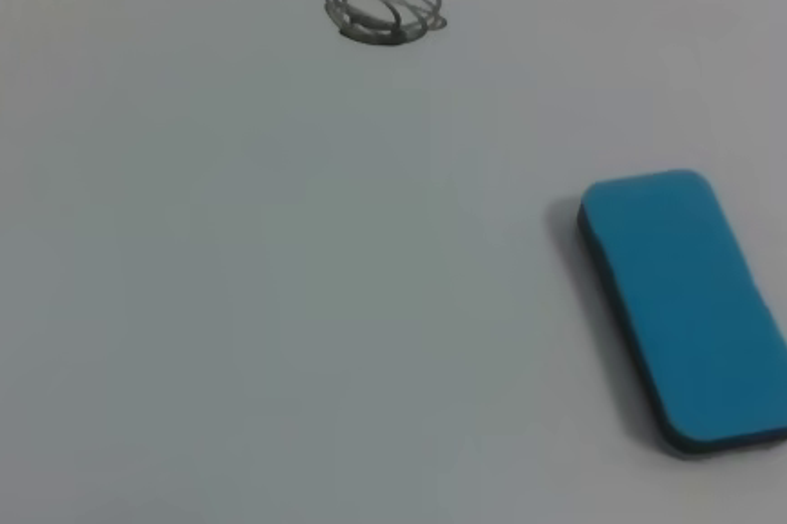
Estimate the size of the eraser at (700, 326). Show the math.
True size ≈ 12.8 cm
Edges: (641, 176), (748, 445)
Apparent size = √((748 − 641)² + (445 − 176)²) = 289 px
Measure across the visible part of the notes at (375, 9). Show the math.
True size ≈ 6.3 cm
Edges: (325, 2), (445, 19)
Apparent size = √((445 − 325)² + (19 − 2)²) = 121 px
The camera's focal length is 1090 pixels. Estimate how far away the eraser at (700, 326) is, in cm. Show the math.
Depth = focal length × true size / apparent size = 1090 × 12.8 / 289 = 48.3 cm
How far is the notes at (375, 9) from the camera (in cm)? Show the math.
Depth = focal length × true size / apparent size = 1090 × 6.3 / 121 = 56.8 cm
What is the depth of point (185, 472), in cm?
44.8
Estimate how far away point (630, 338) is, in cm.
45.7
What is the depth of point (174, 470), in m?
0.449
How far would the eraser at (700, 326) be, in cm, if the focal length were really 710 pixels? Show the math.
Depth = focal length × true size / apparent size = 710 × 12.8 / 289 = 31.4 cm
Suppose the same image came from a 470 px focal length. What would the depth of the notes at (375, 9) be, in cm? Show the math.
Depth = focal length × true size / apparent size = 470 × 6.3 / 121 = 24.5 cm
